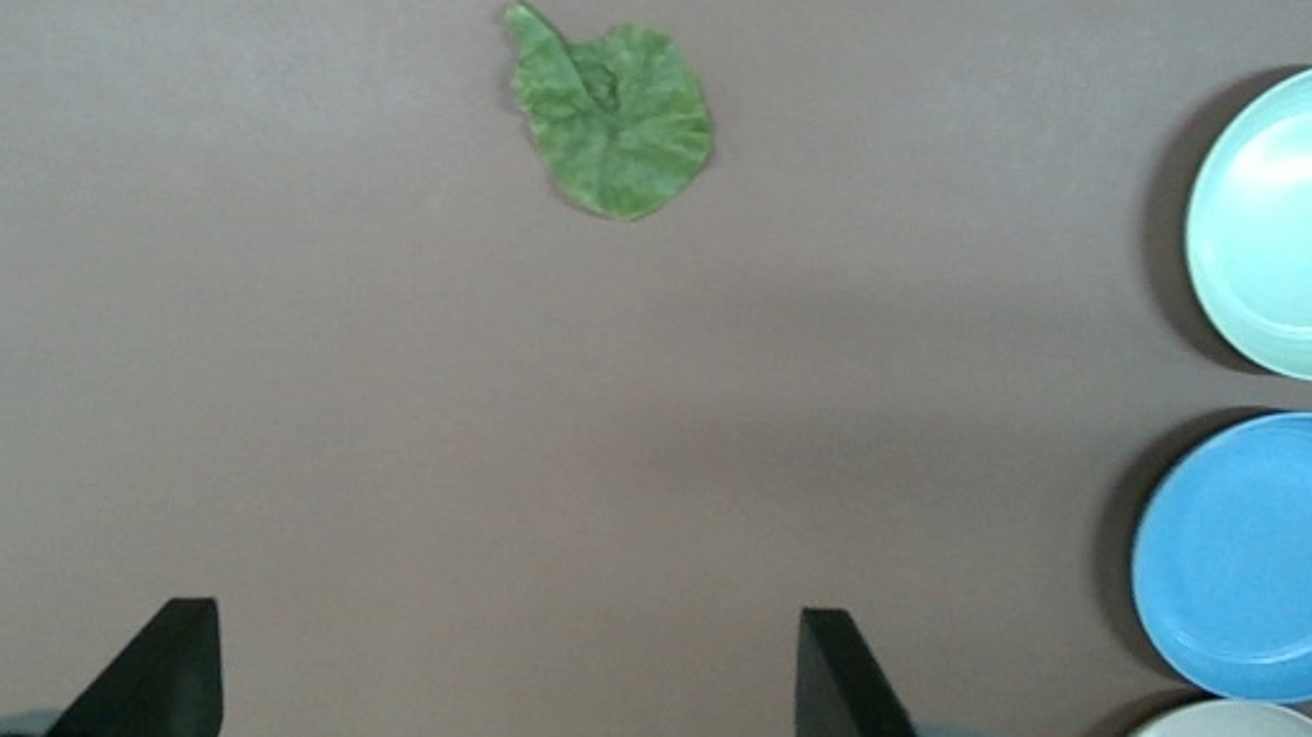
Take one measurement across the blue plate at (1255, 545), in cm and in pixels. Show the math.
True size ≈ 18.8 cm
Edge pixels: (1253, 419), (1253, 697)
Size in pixels = 697 − 419 = 278 px
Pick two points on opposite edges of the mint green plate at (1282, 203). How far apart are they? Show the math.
True size ≈ 17.7 cm
Edge pixels: (1280, 84), (1280, 371)
Size in pixels = 371 − 84 = 287 px
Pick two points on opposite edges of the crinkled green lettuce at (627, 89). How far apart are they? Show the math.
True size ≈ 10.1 cm
Edge pixels: (532, 128), (687, 66)
Size in pixels = √((687 − 532)² + (128 − 66)²) = 167 px
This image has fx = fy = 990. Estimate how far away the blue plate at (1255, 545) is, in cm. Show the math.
Distance = focal length × true size / size in pixels = 990 × 18.8 / 278 = 66.9 cm
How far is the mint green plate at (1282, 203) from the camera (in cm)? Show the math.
Distance = focal length × true size / size in pixels = 990 × 17.7 / 287 = 61.1 cm
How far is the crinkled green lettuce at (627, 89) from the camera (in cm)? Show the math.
Distance = focal length × true size / size in pixels = 990 × 10.1 / 167 = 59.9 cm
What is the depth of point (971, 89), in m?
0.606
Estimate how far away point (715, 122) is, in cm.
60.7
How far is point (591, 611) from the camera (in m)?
0.649
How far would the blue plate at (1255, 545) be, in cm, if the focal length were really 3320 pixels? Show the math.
Distance = focal length × true size / size in pixels = 3320 × 18.8 / 278 = 224.5 cm
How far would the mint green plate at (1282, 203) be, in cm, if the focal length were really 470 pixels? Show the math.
Distance = focal length × true size / size in pixels = 470 × 17.7 / 287 = 29.0 cm
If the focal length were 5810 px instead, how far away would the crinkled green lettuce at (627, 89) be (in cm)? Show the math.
Distance = focal length × true size / size in pixels = 5810 × 10.1 / 167 = 351.4 cm
